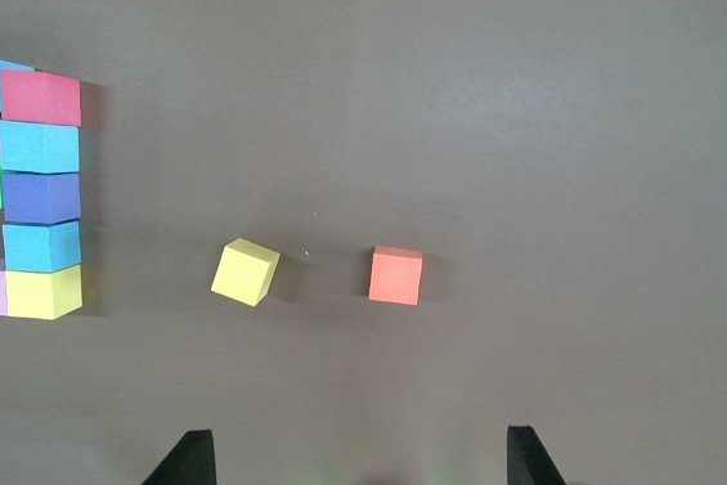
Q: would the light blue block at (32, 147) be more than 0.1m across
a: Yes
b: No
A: b: No
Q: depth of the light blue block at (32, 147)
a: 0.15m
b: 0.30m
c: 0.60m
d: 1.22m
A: c: 0.60m
